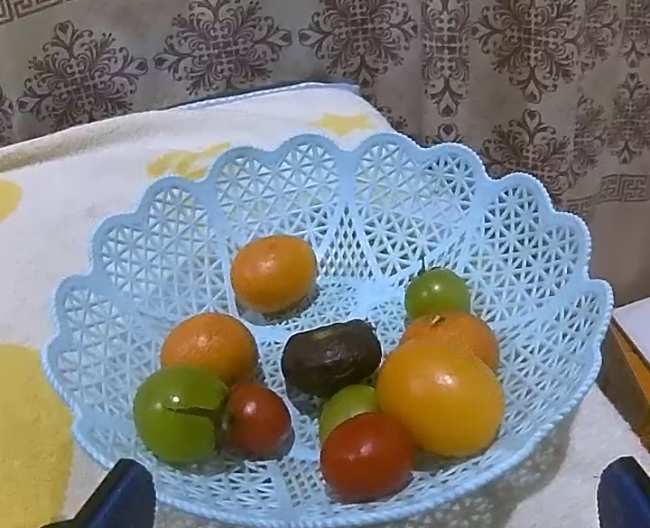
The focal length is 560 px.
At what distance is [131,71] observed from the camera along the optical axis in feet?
1.82

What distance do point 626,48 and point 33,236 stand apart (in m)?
0.75

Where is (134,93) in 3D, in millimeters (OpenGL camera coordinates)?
(-210, 189, -569)

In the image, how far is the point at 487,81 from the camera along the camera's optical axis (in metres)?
0.58

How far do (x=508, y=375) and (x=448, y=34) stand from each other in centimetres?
39.0

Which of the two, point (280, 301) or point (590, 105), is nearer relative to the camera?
point (280, 301)

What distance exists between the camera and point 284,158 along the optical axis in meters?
0.29

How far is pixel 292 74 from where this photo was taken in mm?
594

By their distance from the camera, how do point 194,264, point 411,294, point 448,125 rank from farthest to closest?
point 448,125
point 194,264
point 411,294

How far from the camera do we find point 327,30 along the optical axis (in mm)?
568

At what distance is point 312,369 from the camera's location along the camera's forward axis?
0.672 ft

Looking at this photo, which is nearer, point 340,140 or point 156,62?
point 340,140

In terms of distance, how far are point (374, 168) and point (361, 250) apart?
0.145 feet

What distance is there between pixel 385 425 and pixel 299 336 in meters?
0.07

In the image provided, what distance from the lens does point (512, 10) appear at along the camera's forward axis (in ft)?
1.71

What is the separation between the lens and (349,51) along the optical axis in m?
0.59

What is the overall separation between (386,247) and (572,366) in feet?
0.43

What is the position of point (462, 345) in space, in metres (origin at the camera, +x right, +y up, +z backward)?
(0.046, -0.027, -0.179)

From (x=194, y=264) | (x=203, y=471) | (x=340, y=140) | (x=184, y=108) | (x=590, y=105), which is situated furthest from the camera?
(x=590, y=105)

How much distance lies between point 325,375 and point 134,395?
74 millimetres

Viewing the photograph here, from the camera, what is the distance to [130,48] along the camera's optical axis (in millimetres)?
538

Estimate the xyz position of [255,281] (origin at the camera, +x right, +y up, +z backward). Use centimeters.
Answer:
(-3.2, -0.8, -25.2)

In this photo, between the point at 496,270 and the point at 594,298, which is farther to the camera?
the point at 496,270
